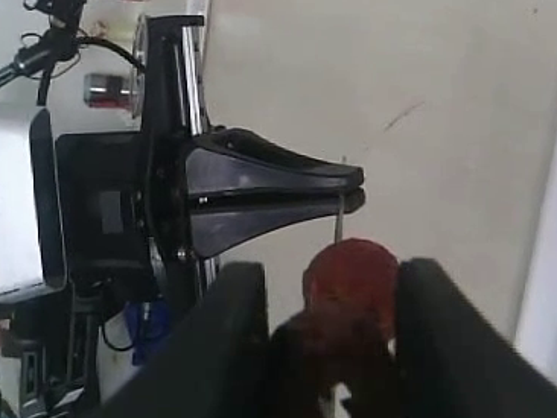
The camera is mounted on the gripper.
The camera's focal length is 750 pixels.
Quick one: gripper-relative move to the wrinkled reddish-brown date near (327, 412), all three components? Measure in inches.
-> Left: 0.1 in, down: 0.2 in, back: 0.6 in.
